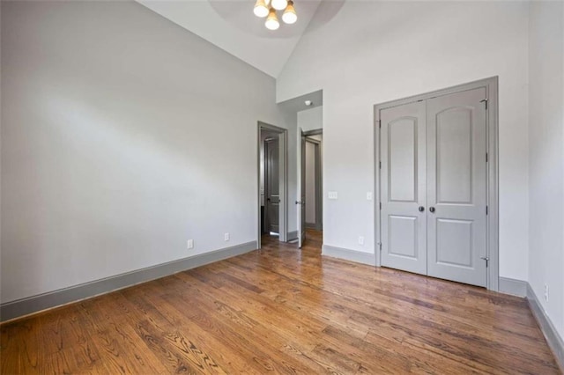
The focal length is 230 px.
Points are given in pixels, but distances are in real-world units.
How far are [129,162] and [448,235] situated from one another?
403 centimetres

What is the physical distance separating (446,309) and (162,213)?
3418 mm

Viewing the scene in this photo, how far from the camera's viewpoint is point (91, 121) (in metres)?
2.54

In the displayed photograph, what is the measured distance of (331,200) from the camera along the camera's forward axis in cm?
396

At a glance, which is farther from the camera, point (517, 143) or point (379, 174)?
point (379, 174)

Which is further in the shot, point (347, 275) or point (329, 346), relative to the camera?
point (347, 275)

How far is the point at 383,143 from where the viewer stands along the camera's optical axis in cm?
340

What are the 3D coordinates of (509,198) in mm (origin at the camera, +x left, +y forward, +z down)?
(-2466, 2533, 119)

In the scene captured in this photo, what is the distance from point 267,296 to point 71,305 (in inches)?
78.4

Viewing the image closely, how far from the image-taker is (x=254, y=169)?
444 cm

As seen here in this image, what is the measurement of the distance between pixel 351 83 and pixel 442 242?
2634 mm

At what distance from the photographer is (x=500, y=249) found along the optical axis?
8.50 ft

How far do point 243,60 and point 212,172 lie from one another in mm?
2110

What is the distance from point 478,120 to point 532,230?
1.28m

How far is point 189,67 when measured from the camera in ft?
11.2

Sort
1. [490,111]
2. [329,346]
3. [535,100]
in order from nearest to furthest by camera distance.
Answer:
[329,346], [535,100], [490,111]

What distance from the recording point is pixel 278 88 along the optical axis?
4.76 meters

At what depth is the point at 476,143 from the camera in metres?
2.73

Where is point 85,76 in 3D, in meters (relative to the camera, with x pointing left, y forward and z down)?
(2.10, 2.50, -1.19)

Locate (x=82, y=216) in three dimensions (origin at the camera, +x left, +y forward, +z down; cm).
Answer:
(213, 250, 31)

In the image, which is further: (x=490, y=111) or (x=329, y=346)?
(x=490, y=111)

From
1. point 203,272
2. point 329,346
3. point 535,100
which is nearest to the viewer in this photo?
point 329,346

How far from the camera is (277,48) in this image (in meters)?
4.26
